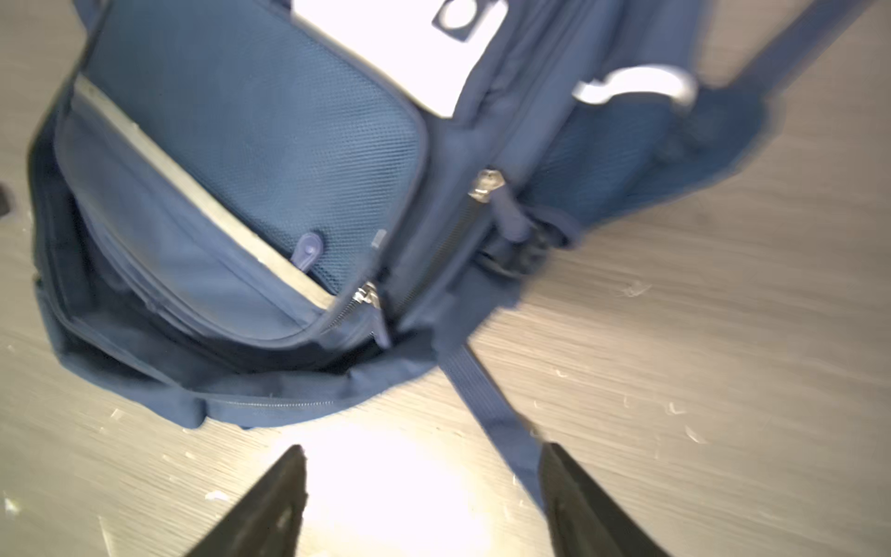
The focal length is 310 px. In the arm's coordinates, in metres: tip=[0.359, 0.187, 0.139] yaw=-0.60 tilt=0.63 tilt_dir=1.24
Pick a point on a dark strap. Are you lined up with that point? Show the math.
Dark strap: pixel (487, 411)
Going straight down, the gripper lands at: (470, 385)
Gap right in the picture ≈ 0.012 m
Gap up in the picture ≈ -0.015 m
Picture right, in the arm's axes = (cos(yaw), sin(yaw)) = (cos(-0.60), sin(-0.60)) = (0.825, -0.565)
Picture up, in the arm's axes = (-sin(yaw), cos(yaw)) = (0.565, 0.825)
Move = gap right × picture right + gap up × picture up = 0.012 × (0.825, -0.565) + (-0.015) × (0.565, 0.825) = (0.001, -0.019) m
Target = tip + move = (0.359, 0.187) + (0.001, -0.019) = (0.360, 0.168) m
Length of the move = √(0.001² + (-0.019)²) = 0.019 m
Lined up (within 0.02 m)? 0.019 < 0.02, so yes
